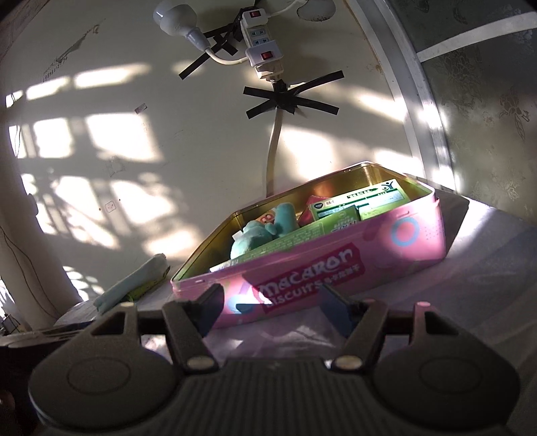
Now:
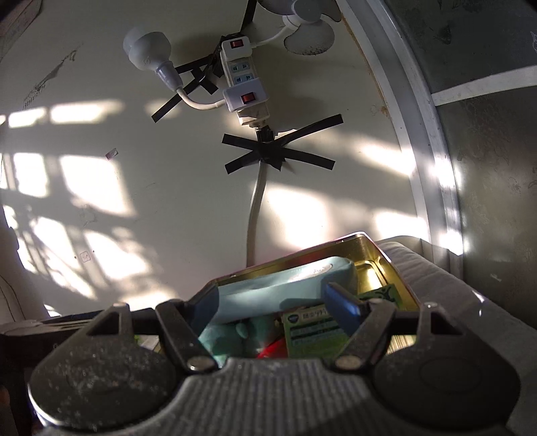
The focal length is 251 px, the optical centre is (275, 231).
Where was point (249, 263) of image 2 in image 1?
[268, 194]
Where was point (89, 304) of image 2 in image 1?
[111, 254]
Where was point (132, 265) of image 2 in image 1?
[158, 207]
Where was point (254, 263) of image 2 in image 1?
[272, 194]
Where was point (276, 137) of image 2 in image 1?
[289, 88]
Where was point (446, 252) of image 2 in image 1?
[440, 187]
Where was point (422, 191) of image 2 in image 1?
[414, 132]
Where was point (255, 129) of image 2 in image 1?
[271, 82]
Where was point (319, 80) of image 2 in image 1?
[322, 43]
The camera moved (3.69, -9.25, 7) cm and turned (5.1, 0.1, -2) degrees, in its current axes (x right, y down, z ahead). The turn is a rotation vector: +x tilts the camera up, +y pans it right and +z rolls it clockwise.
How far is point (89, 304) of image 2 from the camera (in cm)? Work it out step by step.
In image 1: (111, 254)
Lens distortion: too large to triangulate
Estimated depth ≈ 51.7 cm
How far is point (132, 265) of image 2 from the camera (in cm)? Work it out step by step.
In image 1: (158, 207)
Lens distortion: too large to triangulate
Estimated depth ≈ 48.9 cm
